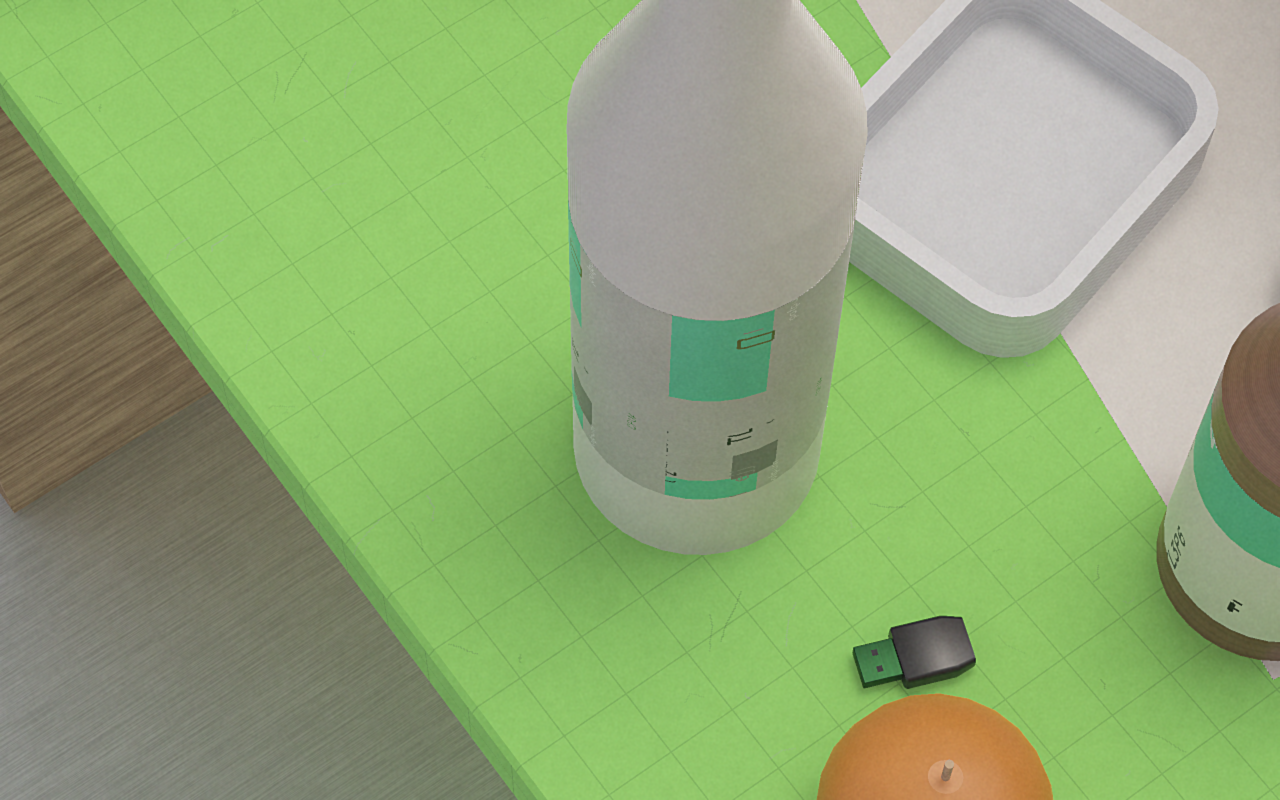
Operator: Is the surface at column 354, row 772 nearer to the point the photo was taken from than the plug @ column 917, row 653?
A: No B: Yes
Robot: A: No
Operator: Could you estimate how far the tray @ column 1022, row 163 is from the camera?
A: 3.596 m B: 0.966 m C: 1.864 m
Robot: B: 0.966 m
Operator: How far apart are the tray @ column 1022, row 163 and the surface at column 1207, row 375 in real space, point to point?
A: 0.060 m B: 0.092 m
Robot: B: 0.092 m
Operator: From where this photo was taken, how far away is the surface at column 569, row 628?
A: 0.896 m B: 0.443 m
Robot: A: 0.896 m
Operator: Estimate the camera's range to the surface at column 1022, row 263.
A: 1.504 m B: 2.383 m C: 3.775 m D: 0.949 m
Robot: D: 0.949 m
